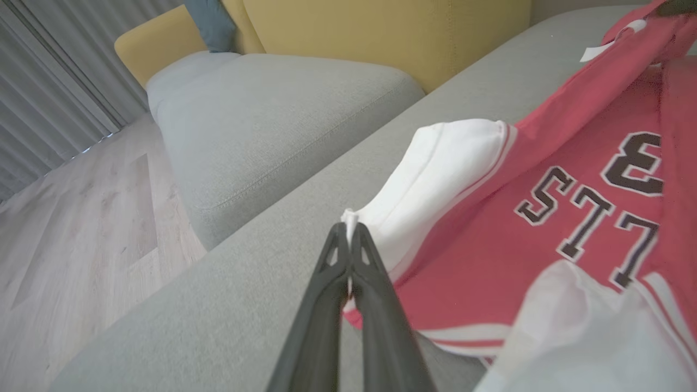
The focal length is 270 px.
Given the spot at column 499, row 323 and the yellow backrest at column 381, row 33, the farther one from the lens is the yellow backrest at column 381, row 33.
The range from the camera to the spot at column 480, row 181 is 16.5 cm.
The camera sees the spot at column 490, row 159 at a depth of 15.8 cm.
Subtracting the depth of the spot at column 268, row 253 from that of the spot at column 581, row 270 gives -11.9 cm.
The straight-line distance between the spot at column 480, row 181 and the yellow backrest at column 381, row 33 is 61.5 cm.
